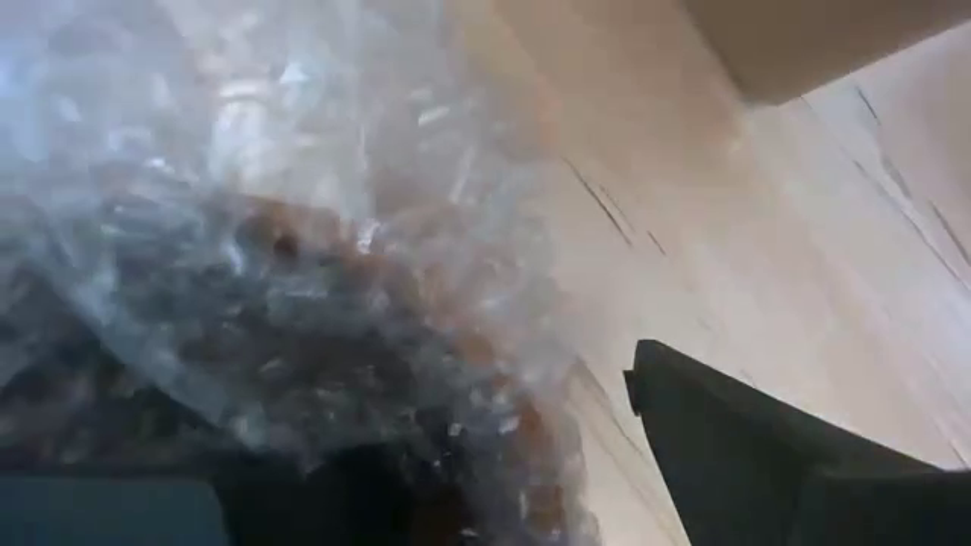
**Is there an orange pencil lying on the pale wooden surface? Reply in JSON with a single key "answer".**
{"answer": "no"}

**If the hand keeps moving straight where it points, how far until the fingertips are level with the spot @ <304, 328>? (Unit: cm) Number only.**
1.4

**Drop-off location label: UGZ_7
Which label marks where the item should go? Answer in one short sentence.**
The item should go to the location labelled UGZ_7.

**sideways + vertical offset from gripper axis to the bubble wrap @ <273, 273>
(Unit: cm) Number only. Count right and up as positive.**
[-6.3, +1.4]

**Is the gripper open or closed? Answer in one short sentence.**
The gripper looks open.

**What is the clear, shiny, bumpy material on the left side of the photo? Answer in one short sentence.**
It is bubble wrap.

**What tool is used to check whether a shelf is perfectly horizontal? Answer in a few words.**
A spirit level

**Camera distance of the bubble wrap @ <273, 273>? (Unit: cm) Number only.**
12.0

